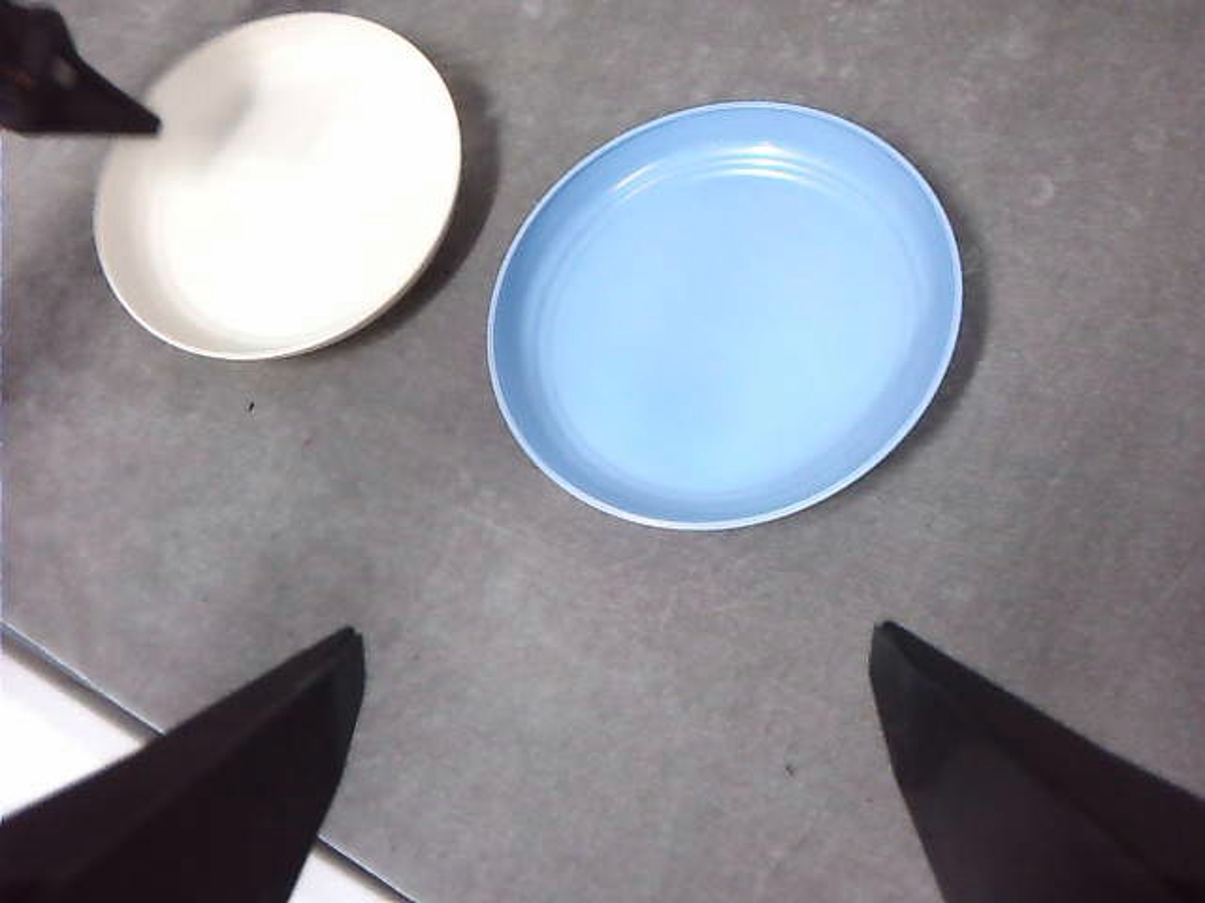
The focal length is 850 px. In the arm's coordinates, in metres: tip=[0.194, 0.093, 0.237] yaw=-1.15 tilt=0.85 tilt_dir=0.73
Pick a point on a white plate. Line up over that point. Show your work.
White plate: at (283, 179)
Going straight down, the gripper lands at: (805, 764)
Offset right in the image: about -0.260 m
Offset up in the image: about 0.311 m
Image right, in the arm's axes = (cos(yaw), sin(yaw)) = (cos(-1.15), sin(-1.15)) = (0.408, -0.913)
Image up, in the arm's axes = (-sin(yaw), cos(yaw)) = (0.913, 0.408)
Move = offset right * image right + offset up * image up = -0.260 * (0.408, -0.913) + 0.311 * (0.913, 0.408) = (0.178, 0.364) m
New position = tip + move = (0.194, 0.093) + (0.178, 0.364) = (0.372, 0.457) m
Length of the move = sqrt(0.178^2 + 0.364^2) = 0.405 m
Lined up to begin with (within 0.02 m)? 0.405 >= 0.02, so no
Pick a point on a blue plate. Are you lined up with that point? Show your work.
Blue plate: at (725, 309)
Going straight down, the gripper lands at: (805, 764)
Offset right in the image: about -0.017 m
Offset up in the image: about 0.190 m
Image right, in the arm's axes = (cos(yaw), sin(yaw)) = (cos(-1.15), sin(-1.15)) = (0.408, -0.913)
Image up, in the arm's axes = (-sin(yaw), cos(yaw)) = (0.913, 0.408)
Move = offset right * image right + offset up * image up = -0.017 * (0.408, -0.913) + 0.190 * (0.913, 0.408) = (0.167, 0.093) m
New position = tip + move = (0.194, 0.093) + (0.167, 0.093) = (0.361, 0.186) m
Length of the move = sqrt(0.167^2 + 0.093^2) = 0.191 m
Lined up (within 0.02 m)? 0.191 >= 0.02, so no
